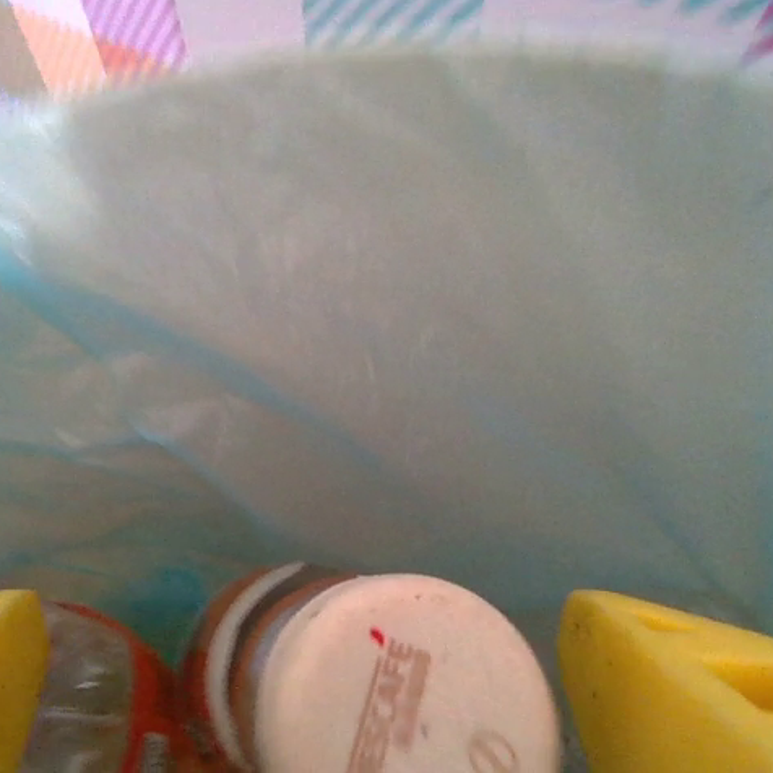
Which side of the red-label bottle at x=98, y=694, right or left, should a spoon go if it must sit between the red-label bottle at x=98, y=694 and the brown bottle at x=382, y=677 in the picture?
Right.
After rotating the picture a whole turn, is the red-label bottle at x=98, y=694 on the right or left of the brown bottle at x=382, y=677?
Left.
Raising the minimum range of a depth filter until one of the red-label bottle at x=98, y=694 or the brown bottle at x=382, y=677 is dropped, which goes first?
The brown bottle.
